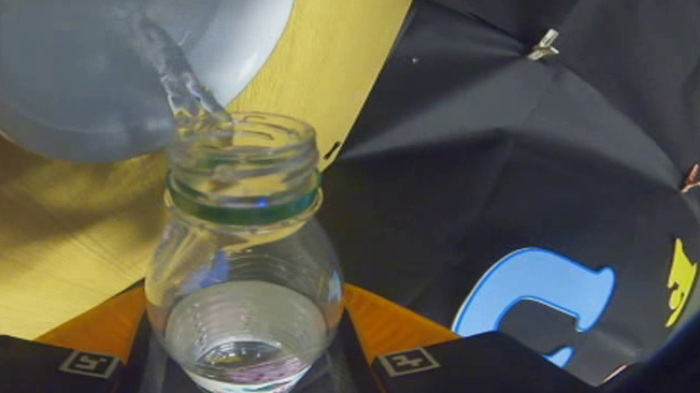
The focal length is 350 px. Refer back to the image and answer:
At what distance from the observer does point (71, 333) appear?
0.075 m

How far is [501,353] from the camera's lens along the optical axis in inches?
3.43

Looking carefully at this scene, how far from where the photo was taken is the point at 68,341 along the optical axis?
0.071 meters

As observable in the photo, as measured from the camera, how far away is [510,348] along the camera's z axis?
0.294ft

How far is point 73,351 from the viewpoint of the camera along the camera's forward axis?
0.063 metres

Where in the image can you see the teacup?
[93, 43]

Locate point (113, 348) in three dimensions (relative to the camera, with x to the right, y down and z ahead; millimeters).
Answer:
(-63, 52, 76)

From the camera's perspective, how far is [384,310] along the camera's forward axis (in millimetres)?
123

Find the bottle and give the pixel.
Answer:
[244, 268]

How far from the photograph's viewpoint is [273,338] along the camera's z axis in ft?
0.321

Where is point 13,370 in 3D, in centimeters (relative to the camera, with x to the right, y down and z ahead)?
(-7.4, 5.2, 4.5)

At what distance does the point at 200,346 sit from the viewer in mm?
92
